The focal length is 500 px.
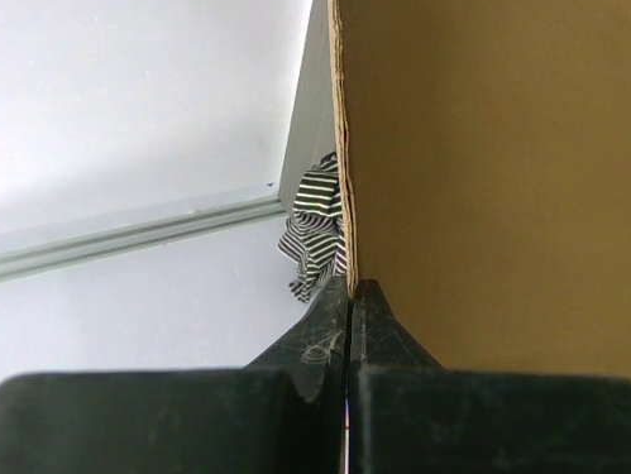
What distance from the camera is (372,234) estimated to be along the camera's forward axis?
172 mm

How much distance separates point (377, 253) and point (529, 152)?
8.3cm

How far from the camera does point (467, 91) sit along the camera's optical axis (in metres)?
0.185

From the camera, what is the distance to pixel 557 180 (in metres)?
0.207

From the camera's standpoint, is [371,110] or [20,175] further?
[20,175]

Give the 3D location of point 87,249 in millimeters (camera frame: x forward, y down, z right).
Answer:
(772, 19, -342)

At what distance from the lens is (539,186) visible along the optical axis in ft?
0.667

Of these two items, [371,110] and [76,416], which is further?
[371,110]

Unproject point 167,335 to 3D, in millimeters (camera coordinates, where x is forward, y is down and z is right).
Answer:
(733, 142, -211)

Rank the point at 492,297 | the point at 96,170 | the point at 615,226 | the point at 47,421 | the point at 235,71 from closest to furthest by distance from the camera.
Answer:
1. the point at 47,421
2. the point at 492,297
3. the point at 615,226
4. the point at 235,71
5. the point at 96,170

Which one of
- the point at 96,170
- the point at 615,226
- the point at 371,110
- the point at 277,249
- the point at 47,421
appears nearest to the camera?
the point at 47,421

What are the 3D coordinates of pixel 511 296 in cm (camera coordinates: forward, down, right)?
(20.2, 2.5, 8.2)

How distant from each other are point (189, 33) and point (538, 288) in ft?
1.686

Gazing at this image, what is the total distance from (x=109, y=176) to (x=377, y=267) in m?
0.629

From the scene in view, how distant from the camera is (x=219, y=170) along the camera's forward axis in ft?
2.591

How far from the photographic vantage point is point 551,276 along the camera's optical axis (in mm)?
211

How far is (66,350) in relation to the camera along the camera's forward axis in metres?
0.696

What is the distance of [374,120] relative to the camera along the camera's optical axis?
171 mm

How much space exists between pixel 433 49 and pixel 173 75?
1.666 feet

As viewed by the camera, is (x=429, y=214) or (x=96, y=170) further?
(x=96, y=170)

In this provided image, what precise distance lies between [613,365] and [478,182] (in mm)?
125

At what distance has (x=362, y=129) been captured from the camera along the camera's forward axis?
169 mm

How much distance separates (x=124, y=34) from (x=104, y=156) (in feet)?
0.603
